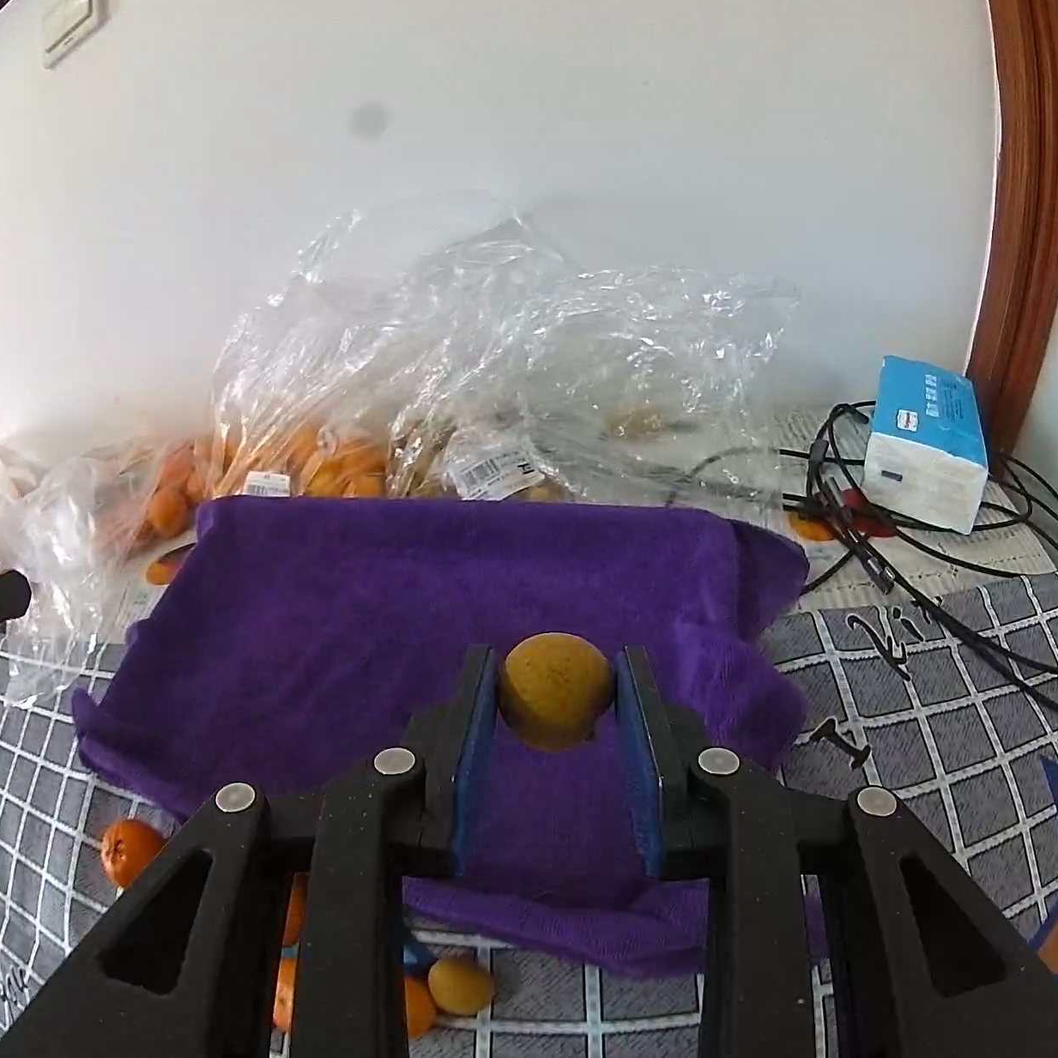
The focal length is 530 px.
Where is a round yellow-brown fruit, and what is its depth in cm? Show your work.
Location: (557, 692)
Edges: (556, 632), (556, 751)
Apparent size = 751 - 632 = 119 px
Actual size ~ 2.7 cm
Distance from the camera = focal length * actual size / apparent size = 530 * 2.7 / 119 = 12.0 cm
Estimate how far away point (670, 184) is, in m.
0.312
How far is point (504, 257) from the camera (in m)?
0.330
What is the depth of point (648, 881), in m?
0.173
